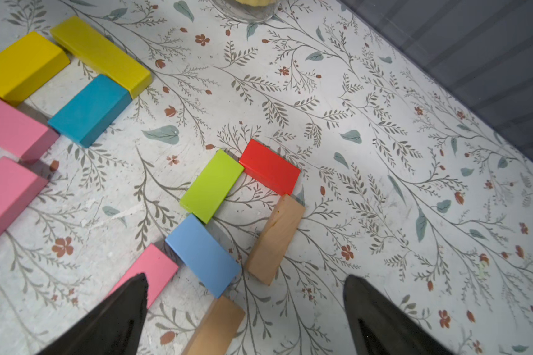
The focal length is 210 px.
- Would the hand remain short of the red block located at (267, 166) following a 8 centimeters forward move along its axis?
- Yes
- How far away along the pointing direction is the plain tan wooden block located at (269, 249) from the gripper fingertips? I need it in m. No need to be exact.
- 0.07 meters forward.
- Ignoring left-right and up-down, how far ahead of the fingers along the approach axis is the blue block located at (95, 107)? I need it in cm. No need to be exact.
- I'd say 12 centimeters.
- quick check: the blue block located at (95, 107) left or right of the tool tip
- It's left for the blue block located at (95, 107).
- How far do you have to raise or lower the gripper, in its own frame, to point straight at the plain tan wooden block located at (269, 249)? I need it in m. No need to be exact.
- The gripper should go 0.05 meters down.
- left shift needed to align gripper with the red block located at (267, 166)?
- No
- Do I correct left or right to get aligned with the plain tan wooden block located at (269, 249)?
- Right!
